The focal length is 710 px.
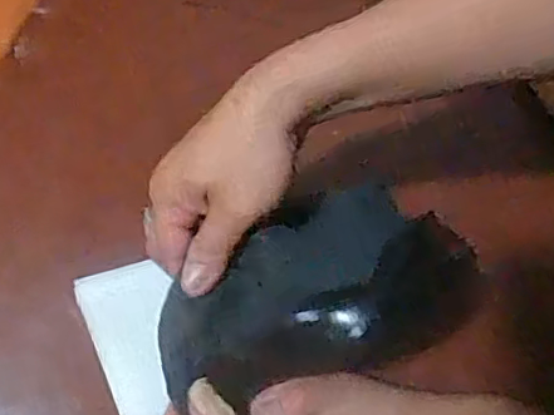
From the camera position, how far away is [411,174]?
2.074 ft

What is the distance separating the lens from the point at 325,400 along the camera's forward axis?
0.48 meters

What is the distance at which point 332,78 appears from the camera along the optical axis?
1.283 ft

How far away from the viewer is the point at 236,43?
0.67 meters

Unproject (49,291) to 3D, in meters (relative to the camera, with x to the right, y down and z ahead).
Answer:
(-0.182, 0.068, 0.550)

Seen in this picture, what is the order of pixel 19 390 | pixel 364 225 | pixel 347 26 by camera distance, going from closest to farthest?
pixel 347 26, pixel 364 225, pixel 19 390

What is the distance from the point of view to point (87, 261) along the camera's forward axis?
56.7cm

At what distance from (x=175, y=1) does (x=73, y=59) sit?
0.12m

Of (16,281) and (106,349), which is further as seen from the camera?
(16,281)

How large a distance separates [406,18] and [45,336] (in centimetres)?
35.2

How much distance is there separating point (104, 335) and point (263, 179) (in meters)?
0.16

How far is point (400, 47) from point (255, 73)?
0.258 feet

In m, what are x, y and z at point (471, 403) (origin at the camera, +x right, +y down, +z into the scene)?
(0.126, 0.129, 0.488)

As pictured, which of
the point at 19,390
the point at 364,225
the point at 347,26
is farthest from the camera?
the point at 19,390

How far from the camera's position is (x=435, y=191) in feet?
2.10

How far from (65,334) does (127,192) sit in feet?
0.43

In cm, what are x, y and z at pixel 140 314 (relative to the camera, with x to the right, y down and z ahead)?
(-9.1, 7.1, 46.4)

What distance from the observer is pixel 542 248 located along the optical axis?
0.67 meters

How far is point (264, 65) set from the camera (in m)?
0.40

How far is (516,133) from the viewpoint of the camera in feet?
2.05

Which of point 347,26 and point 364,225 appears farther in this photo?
point 364,225
